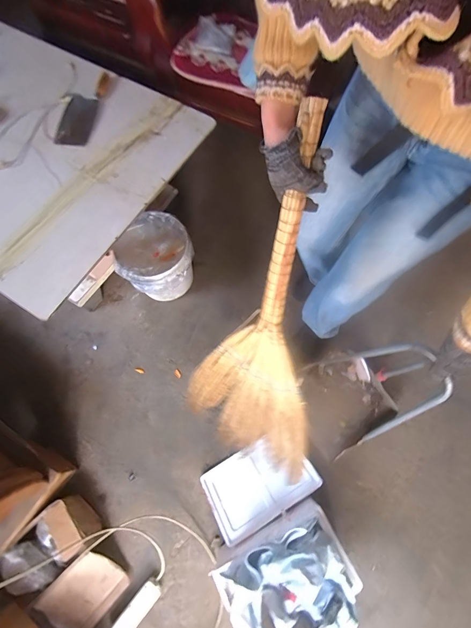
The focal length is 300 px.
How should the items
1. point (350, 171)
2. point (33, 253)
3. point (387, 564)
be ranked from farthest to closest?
point (387, 564), point (33, 253), point (350, 171)

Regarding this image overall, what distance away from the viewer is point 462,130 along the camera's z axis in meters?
0.294

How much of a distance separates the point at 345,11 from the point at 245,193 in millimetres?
1278

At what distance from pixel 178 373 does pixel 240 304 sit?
373 mm

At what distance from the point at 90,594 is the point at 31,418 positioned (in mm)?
560

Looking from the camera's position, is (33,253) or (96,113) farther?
(96,113)

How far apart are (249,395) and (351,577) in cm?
53.2

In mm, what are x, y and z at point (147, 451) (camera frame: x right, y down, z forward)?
(-294, 461, 1008)

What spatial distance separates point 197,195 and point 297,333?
0.741 m

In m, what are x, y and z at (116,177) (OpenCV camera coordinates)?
(-0.345, -0.393, 0.871)

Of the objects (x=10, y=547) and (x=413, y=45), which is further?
(x=10, y=547)

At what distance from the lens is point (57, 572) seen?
82.0 cm

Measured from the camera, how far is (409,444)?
1.021 meters

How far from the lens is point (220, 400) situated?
84.3 cm

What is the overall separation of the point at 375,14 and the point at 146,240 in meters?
0.982

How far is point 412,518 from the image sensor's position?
37.84 inches

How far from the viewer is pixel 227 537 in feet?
2.881

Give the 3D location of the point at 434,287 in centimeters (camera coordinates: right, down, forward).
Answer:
(77.5, -10.3, 117.0)

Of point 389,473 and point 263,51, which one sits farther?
point 389,473

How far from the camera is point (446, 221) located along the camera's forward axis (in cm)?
51.9

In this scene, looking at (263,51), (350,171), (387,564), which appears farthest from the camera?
(387,564)

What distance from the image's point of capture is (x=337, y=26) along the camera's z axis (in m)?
0.187

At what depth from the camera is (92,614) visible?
844 mm
